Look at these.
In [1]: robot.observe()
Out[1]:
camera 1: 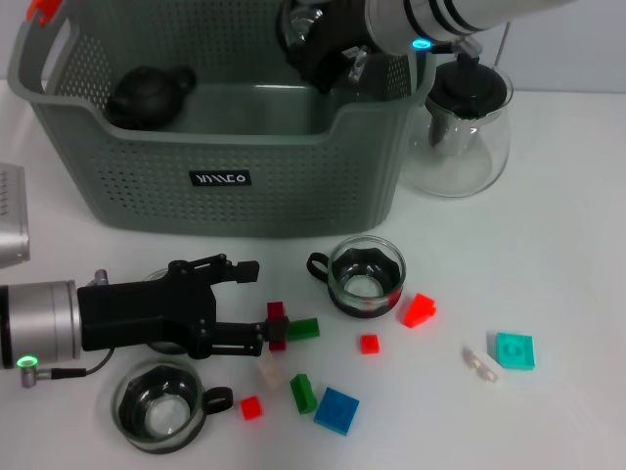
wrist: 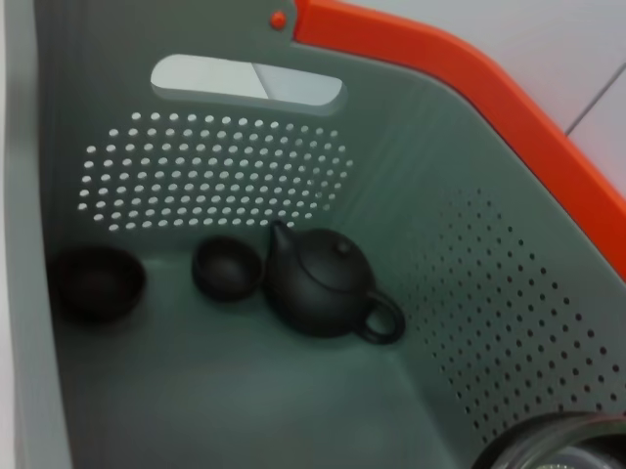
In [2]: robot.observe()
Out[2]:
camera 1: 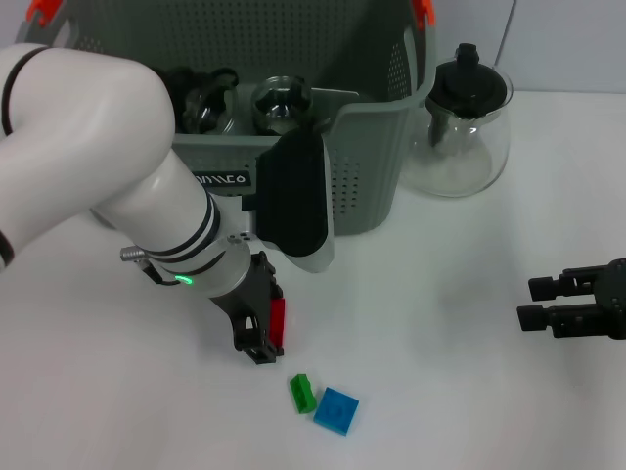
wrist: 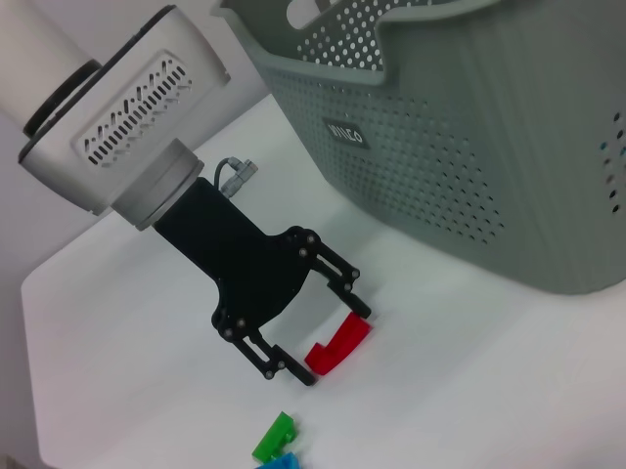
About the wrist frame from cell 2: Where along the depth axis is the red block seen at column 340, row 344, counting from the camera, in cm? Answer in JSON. {"answer_cm": 40.9}
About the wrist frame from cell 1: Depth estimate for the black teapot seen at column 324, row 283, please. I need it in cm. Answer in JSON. {"answer_cm": 38.3}
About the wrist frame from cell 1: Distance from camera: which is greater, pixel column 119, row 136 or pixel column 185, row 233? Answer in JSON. {"answer": "pixel column 185, row 233"}
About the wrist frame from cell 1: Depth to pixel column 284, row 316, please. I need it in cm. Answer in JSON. {"answer_cm": 39.3}
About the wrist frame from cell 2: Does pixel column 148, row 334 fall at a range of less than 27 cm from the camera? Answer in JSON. {"answer": false}
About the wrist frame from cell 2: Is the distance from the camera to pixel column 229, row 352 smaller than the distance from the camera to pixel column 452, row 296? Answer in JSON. {"answer": false}
